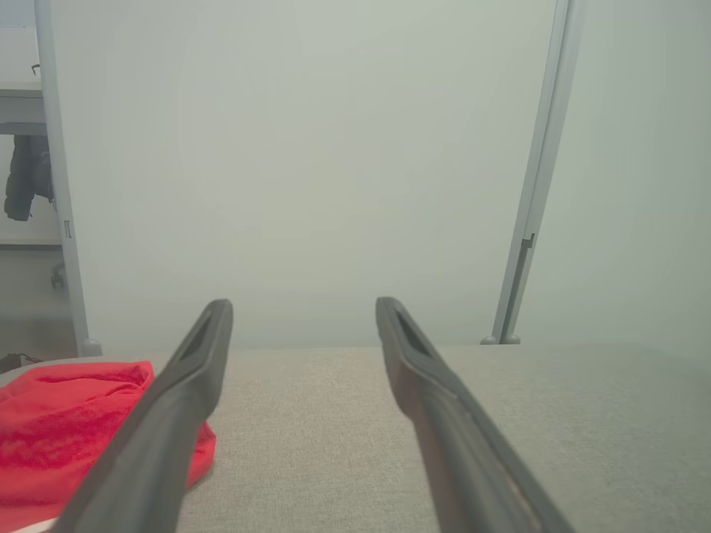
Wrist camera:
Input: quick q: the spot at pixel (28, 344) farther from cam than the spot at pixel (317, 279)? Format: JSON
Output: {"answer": true}
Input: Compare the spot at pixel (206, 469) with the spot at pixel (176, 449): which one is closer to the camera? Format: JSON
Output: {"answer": "spot at pixel (176, 449)"}
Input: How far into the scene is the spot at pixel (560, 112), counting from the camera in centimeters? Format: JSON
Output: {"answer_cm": 83.3}
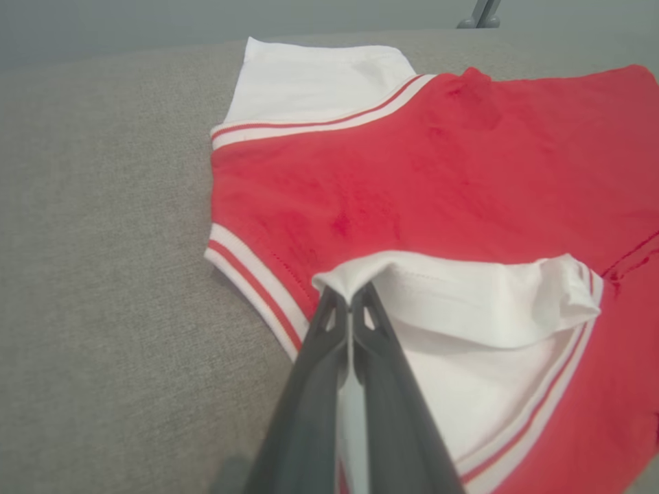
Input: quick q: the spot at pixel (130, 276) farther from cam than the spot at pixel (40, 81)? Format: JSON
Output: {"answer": false}
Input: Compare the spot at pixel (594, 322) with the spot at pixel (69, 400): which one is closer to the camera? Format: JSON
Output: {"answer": "spot at pixel (69, 400)"}
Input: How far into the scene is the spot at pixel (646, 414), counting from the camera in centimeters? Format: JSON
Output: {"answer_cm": 12.4}
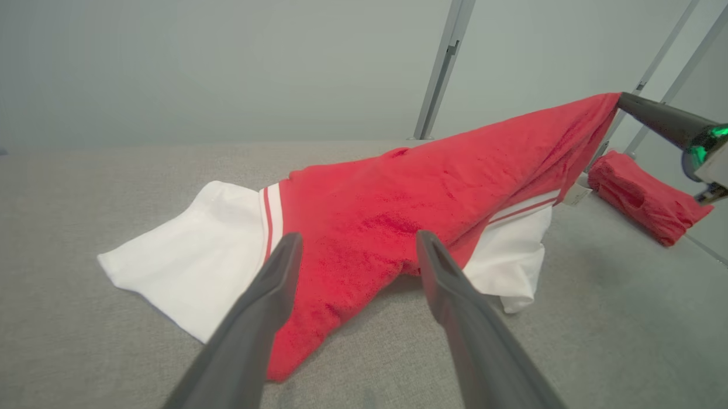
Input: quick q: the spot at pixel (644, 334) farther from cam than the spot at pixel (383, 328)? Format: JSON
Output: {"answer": true}
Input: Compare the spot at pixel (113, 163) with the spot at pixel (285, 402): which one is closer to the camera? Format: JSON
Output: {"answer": "spot at pixel (285, 402)"}
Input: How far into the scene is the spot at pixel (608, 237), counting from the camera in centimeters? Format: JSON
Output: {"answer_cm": 35.5}
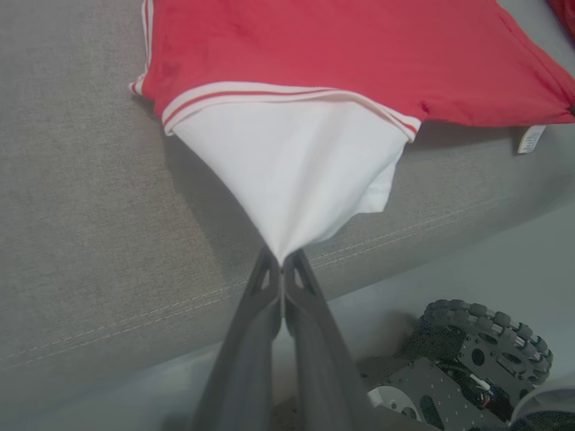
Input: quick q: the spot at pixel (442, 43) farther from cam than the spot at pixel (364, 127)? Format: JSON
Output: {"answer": true}
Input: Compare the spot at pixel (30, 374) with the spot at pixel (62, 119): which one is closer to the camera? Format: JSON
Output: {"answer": "spot at pixel (30, 374)"}
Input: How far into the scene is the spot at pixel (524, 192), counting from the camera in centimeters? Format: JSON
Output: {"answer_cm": 30.9}
